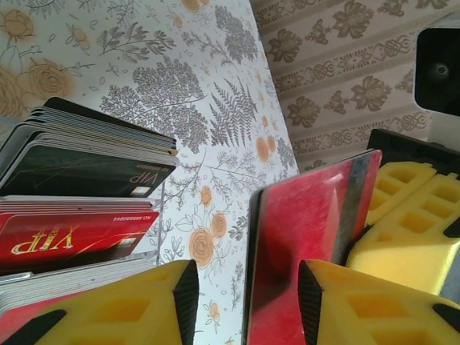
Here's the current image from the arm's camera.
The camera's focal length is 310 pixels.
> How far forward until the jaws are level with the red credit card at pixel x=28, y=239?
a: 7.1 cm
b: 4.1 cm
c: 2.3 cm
b: 4.1 cm
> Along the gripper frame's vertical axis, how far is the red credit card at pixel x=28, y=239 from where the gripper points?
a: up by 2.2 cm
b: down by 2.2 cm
b: down by 2.2 cm
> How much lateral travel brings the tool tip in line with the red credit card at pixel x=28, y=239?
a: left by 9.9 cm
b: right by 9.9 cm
a: left by 9.9 cm
